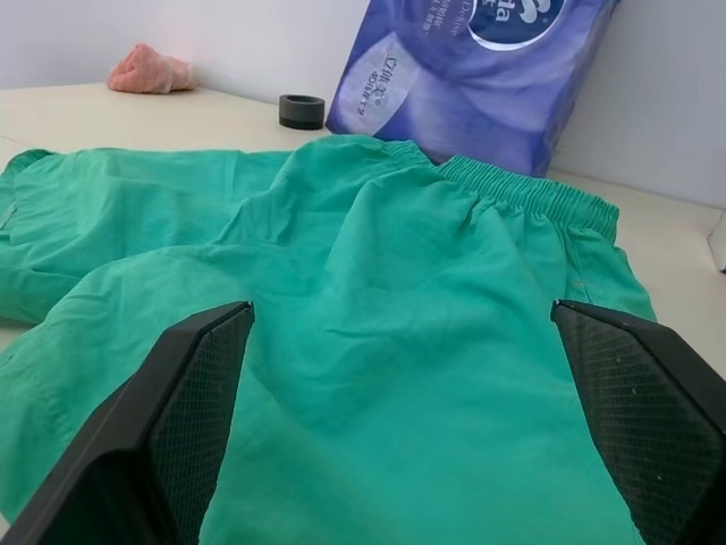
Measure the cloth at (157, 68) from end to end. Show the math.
True size ≈ 11.6 cm
Opposite edges: (115, 67), (192, 70)
Apparent size = √((192 − 115)² + (70 − 67)²) = 77 px
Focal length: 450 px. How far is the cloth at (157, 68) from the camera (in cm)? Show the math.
Depth = focal length × true size ÷ apparent size = 450 × 11.6 ÷ 77 = 67.8 cm
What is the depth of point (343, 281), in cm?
25.4
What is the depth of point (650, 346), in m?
0.073
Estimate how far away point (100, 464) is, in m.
0.056
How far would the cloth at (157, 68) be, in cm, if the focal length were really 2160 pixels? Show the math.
Depth = focal length × true size ÷ apparent size = 2160 × 11.6 ÷ 77 = 325.4 cm
